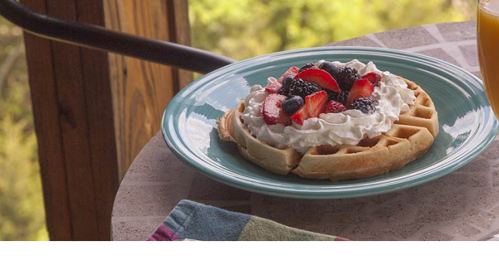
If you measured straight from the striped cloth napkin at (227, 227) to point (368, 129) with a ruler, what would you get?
Close to 6.1 in.
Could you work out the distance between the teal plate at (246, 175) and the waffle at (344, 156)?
approx 3.2 in
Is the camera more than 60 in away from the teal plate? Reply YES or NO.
NO
